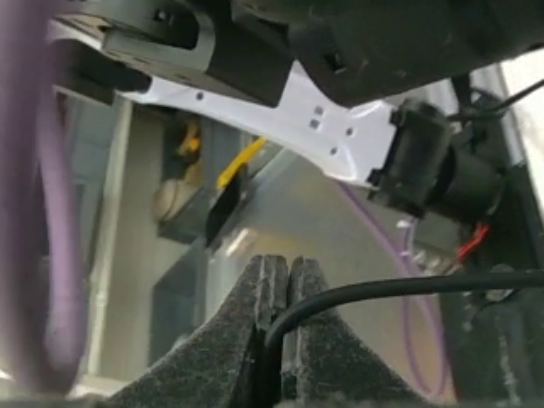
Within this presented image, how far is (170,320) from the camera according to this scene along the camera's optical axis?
2838 mm

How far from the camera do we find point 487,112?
65.9 cm

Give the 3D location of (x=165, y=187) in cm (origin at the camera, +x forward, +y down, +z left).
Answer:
(316.6, -7.5, 44.9)

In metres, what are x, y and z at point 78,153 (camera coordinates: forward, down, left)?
(2.579, -0.178, 0.663)

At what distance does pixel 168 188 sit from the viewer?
3.134 m

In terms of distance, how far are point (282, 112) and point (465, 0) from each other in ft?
1.126

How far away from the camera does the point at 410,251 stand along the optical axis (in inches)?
27.33

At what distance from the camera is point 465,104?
688mm

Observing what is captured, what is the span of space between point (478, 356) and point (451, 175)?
0.151m

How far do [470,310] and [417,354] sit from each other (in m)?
0.074

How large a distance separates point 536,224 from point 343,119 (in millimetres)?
196

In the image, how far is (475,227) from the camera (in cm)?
63.4

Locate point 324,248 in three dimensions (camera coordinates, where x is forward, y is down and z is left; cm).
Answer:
(87.0, 5.1, -6.3)

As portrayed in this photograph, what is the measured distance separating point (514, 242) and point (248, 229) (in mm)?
499

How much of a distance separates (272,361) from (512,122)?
61.0 cm

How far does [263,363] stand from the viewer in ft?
0.296

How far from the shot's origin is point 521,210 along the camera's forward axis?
60.9cm

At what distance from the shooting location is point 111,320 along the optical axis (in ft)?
9.175
